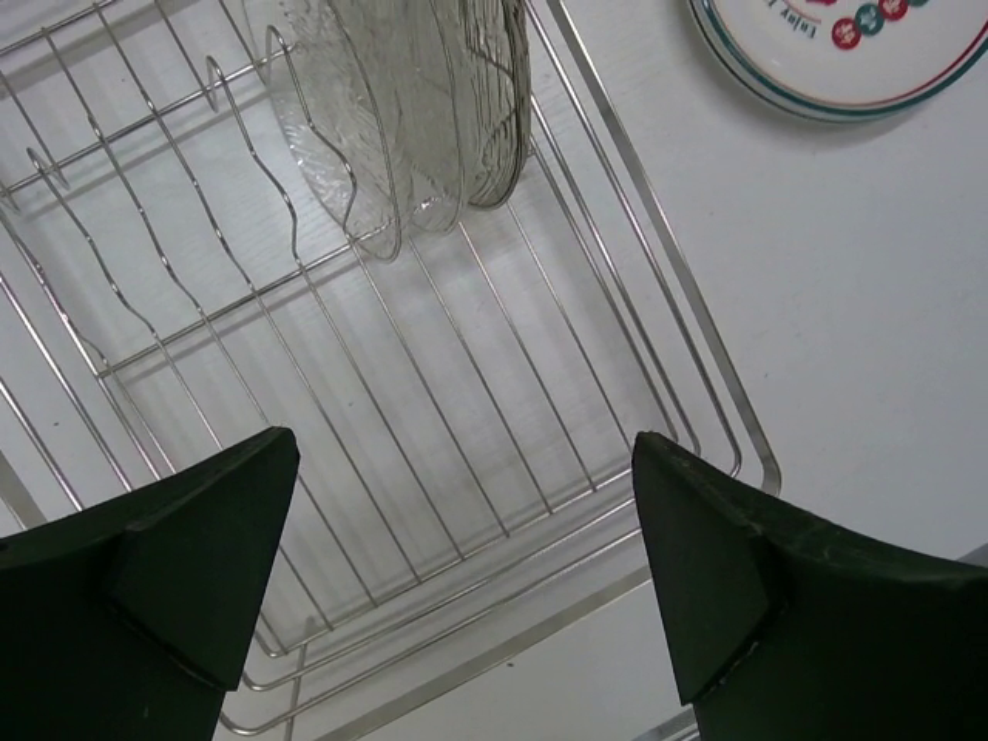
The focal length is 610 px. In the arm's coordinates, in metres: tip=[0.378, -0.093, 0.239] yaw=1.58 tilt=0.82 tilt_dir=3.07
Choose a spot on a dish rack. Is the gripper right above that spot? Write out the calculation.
Dish rack: at (468, 385)
Going straight down, the gripper lands at: (442, 379)
Gap right in the picture ≈ 0.016 m
Gap up in the picture ≈ -0.003 m
Picture right, in the arm's axes = (cos(yaw), sin(yaw)) = (cos(1.58), sin(1.58)) = (-0.009, 1.000)
Picture up, in the arm's axes = (-sin(yaw), cos(yaw)) = (-1.000, -0.009)
Move = gap right · picture right + gap up · picture up = 0.016 · (-0.009, 1.000) + (-0.003) · (-1.000, -0.009) = (0.003, 0.016) m
Target = tip + move = (0.378, -0.093) + (0.003, 0.016) = (0.381, -0.077) m
Length of the move = √(0.003² + 0.016²) = 0.016 m
Lined up (within 0.02 m)? 0.016 < 0.02, so yes
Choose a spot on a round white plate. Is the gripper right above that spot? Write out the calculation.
Round white plate: at (839, 57)
Going straight down, the gripper lands at: (442, 379)
Gap right in the picture ≈ 0.233 m
Gap up in the picture ≈ 0.192 m
Picture right, in the arm's axes = (cos(yaw), sin(yaw)) = (cos(1.58), sin(1.58)) = (-0.009, 1.000)
Picture up, in the arm's axes = (-sin(yaw), cos(yaw)) = (-1.000, -0.009)
Move = gap right · picture right + gap up · picture up = 0.233 · (-0.009, 1.000) + 0.192 · (-1.000, -0.009) = (-0.194, 0.231) m
Target = tip + move = (0.378, -0.093) + (-0.194, 0.231) = (0.184, 0.138) m
Length of the move = √((-0.194)² + 0.231²) = 0.302 m
Lined up (within 0.02 m)? 0.302 ≥ 0.02, so no
